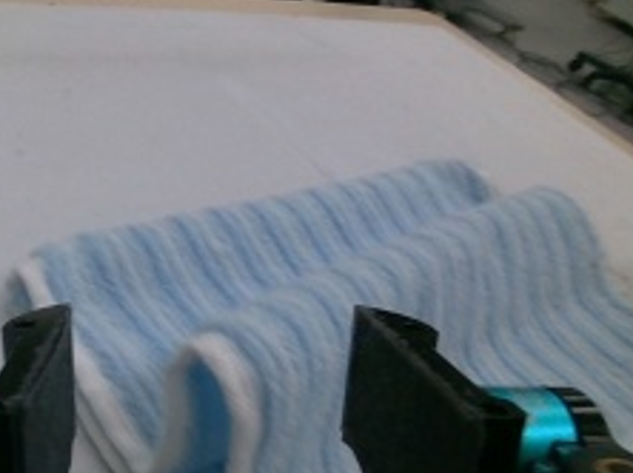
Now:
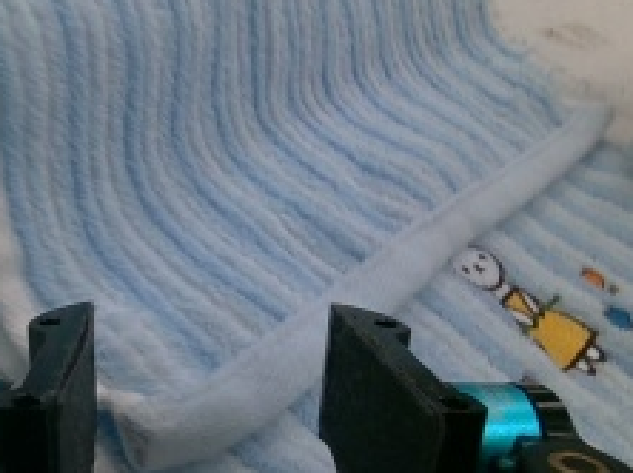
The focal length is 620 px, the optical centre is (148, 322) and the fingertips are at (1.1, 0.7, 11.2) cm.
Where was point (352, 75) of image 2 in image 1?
[487, 336]
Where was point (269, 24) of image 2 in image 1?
[431, 305]
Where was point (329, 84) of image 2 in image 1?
[469, 347]
